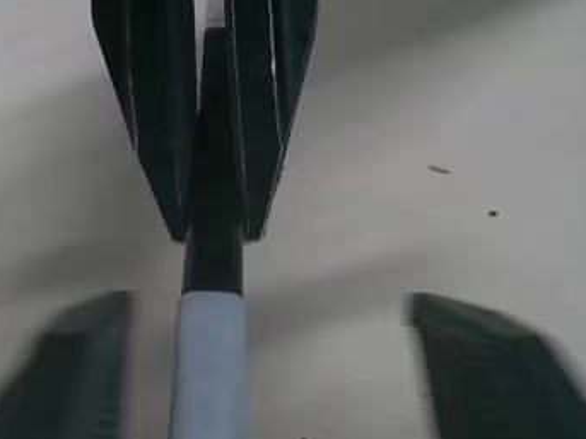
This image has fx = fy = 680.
[request] distance camera the surface at 188,209
[reply] 11.4 cm.
[request] Compute the depth of the cap at 210,398 in camera coordinates.
[reply] 9.7 cm.
[request] Which is farther from the spot the photo was taken from, the surface at 458,417 or the surface at 228,200?
[reply] The surface at 228,200.
[request] What's the distance to the surface at 180,19 from the camera position?
[reply] 12.1 cm.
[request] Camera-wise, the surface at 222,62 or the surface at 450,146, which is closer?
[reply] The surface at 222,62.
[request] depth of the surface at 236,291
[reply] 10.9 cm.
